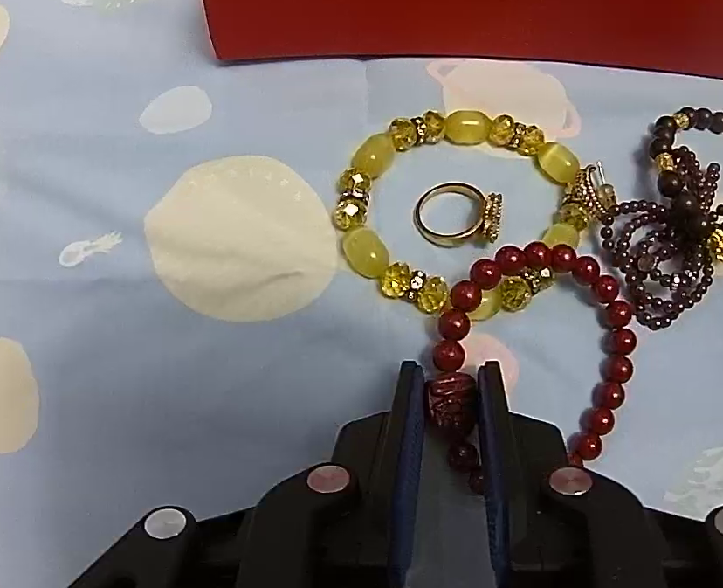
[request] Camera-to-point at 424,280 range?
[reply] About 13.9 centimetres.
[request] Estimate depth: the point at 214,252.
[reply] The depth is 14.2 centimetres.
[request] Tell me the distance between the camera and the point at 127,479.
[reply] The point at 127,479 sits about 12.2 centimetres away.
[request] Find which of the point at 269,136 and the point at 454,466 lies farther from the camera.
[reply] The more distant is the point at 269,136.
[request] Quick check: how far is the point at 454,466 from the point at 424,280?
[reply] I'd say 4.8 centimetres.
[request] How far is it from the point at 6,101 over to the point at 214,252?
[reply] Roughly 11.0 centimetres in a straight line.
